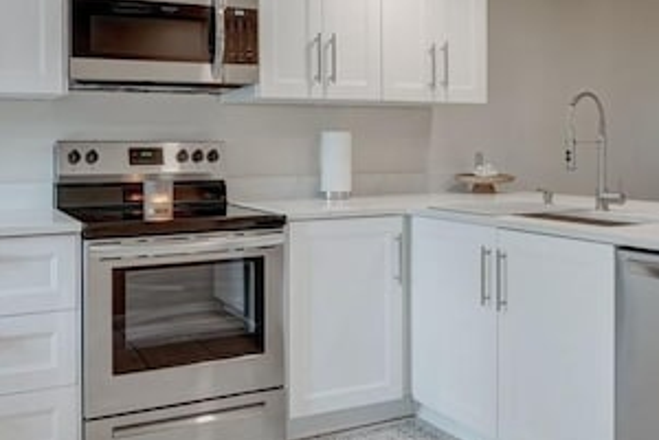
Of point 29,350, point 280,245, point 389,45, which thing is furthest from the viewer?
point 389,45

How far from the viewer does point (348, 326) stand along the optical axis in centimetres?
284

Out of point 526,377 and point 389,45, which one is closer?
point 526,377

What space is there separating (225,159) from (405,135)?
1110mm

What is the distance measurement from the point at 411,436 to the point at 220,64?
1741mm

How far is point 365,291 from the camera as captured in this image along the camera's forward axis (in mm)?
2871

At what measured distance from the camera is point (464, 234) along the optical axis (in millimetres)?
2703

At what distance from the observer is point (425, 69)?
326 centimetres

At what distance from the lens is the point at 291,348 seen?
271cm

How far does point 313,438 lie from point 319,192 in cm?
117

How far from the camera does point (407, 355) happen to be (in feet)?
9.92

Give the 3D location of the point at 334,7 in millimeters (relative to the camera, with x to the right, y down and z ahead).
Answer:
(18, -970, 2945)

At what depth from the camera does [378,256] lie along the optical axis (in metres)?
2.89

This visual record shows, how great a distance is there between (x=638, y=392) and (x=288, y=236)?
1.26 metres

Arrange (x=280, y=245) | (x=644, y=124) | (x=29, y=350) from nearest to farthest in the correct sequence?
(x=29, y=350)
(x=280, y=245)
(x=644, y=124)

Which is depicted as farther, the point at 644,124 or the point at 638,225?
the point at 644,124

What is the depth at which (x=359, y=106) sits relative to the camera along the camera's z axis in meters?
3.49

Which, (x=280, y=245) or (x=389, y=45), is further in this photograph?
(x=389, y=45)

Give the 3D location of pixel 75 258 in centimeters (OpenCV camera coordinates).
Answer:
(-89, 13, 224)

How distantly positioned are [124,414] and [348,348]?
96 centimetres

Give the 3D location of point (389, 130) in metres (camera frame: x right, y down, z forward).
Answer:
(0.31, -0.49, 3.62)

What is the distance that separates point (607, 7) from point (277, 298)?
3.14 m

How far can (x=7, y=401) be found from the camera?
217 centimetres
